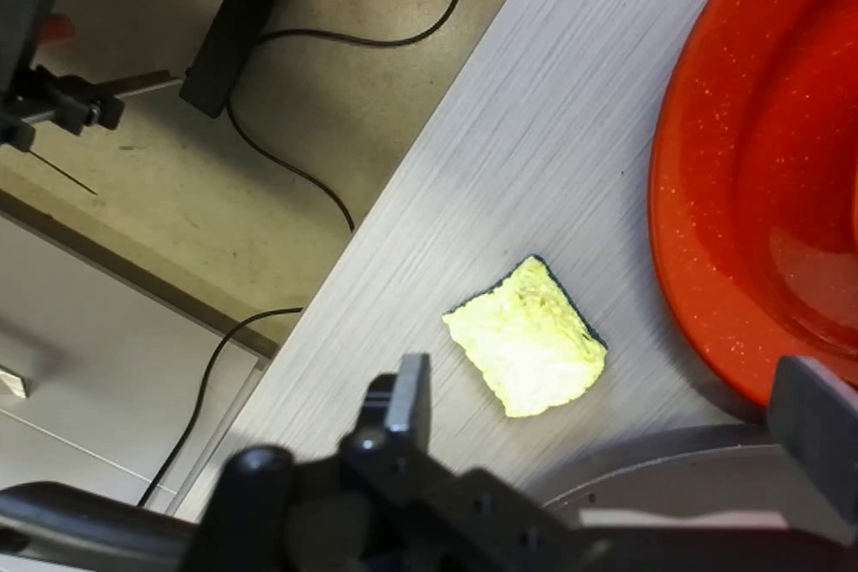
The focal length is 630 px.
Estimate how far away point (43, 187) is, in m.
1.225
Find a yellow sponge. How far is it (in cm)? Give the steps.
Location: (523, 333)
Edges: (491, 289), (570, 400)
Apparent size = √((570 - 491)² + (400 - 289)²) = 136 px
True size ≈ 6.4 cm
Depth = focal length × true size / apparent size = 630 × 6.4 / 136 = 29.6 cm
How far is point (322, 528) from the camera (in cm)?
11.3
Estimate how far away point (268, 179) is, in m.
1.208
